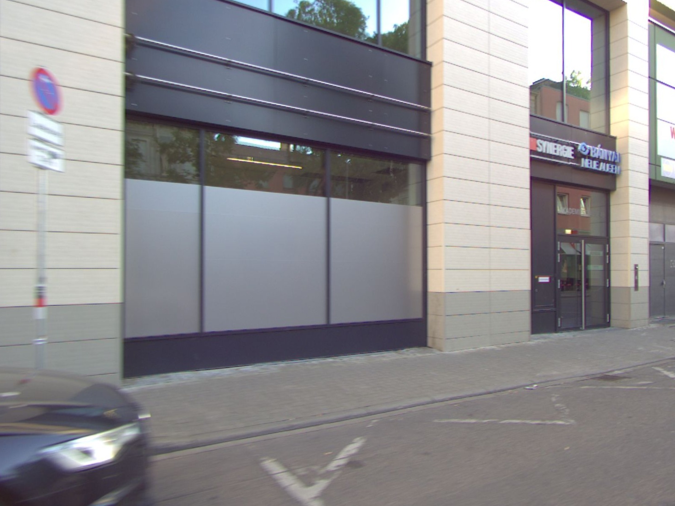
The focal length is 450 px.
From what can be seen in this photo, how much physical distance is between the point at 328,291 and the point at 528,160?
19.7ft

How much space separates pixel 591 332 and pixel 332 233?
6743 mm

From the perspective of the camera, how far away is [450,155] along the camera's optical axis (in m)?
8.88

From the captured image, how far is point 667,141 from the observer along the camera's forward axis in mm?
14111

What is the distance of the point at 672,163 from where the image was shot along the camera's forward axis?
561 inches

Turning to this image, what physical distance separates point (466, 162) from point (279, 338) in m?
4.95

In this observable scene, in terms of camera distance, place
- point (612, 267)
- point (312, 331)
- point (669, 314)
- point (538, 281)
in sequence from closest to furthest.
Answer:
point (312, 331) < point (538, 281) < point (612, 267) < point (669, 314)

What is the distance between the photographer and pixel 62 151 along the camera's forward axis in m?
4.36

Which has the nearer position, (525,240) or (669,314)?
(525,240)

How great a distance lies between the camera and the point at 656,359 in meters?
8.07

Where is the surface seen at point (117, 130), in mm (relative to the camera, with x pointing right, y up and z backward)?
(-2812, 1504, -5736)

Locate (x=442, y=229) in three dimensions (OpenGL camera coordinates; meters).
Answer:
(1.99, 0.43, -8.69)

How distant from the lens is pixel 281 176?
1748 inches

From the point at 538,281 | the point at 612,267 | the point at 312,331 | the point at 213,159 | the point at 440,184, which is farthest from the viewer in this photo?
the point at 213,159

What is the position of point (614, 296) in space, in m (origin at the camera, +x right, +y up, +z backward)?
(7.44, -1.13, -12.36)

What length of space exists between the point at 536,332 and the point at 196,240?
778cm

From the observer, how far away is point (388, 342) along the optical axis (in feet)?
28.0

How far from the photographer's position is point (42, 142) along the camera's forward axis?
13.5 feet

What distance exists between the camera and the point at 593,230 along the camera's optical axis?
508 inches

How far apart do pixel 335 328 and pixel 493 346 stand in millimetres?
3204

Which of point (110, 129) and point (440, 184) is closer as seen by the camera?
point (110, 129)

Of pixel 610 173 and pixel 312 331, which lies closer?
pixel 312 331

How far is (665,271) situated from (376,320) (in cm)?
1198
